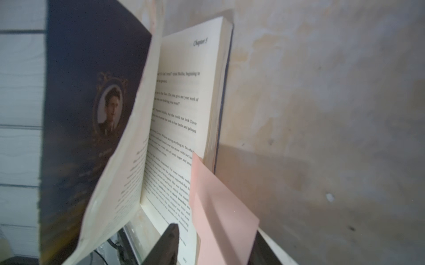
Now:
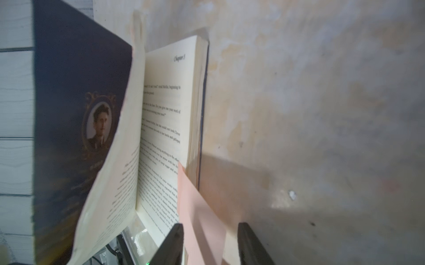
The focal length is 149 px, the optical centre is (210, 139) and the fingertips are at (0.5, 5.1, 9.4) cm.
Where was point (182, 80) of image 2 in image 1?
[202, 65]
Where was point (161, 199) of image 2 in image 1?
[170, 191]
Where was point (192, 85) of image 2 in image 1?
[214, 71]
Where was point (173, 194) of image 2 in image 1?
[185, 186]
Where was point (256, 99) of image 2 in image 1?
[292, 94]
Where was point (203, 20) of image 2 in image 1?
[231, 2]
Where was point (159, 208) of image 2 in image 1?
[167, 200]
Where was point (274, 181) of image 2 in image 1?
[309, 181]
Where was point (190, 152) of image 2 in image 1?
[208, 141]
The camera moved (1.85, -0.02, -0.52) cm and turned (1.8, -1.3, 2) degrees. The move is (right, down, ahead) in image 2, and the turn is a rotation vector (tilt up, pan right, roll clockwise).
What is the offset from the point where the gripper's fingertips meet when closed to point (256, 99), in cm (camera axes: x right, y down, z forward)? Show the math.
Same point in image 1: (292, 94)
Lens distortion: small
With the camera's turn undone = (292, 94) rotated by (-1.8, 1.3, -2) degrees = (294, 96)
Shift in x = 294 - 256 = 38 px
Pixels from centre = 294 - 210 = 84 px
Depth = (focal length * move right - pixels from centre * move ahead) / shift = (149 * 1.85 - 84 * (-0.52)) / 38 = (275.65 - (-43.68)) / 38 = 319.33 / 38 = 8.4 cm
Right of the camera: about 2.6 cm
Down from the camera: about -2.1 cm
Offset = (right, down, depth) - fingertips = (2.6, -2.1, 8.4) - (0.5, 5.1, 9.4) = (2.1, -7.2, -1.0) cm
Between the fingers? no
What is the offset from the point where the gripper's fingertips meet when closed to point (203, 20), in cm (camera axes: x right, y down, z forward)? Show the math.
Same point in image 1: (231, 2)
Lens distortion: small
With the camera's turn undone = (231, 2) rotated by (-1.8, 1.3, -2) degrees = (229, 9)
Shift in x = 229 - 203 = 26 px
Pixels from centre = 229 - 210 = 19 px
Depth = (focal length * move right - pixels from centre * move ahead) / shift = (149 * 1.85 - 19 * (-0.52)) / 26 = (275.65 - (-9.88)) / 26 = 285.53 / 26 = 11.0 cm
Right of the camera: about -0.5 cm
Down from the camera: about -8.2 cm
Offset = (right, down, depth) - fingertips = (-0.5, -8.2, 11.0) - (0.5, 5.1, 9.4) = (-1.0, -13.3, 1.6) cm
Between the fingers? no
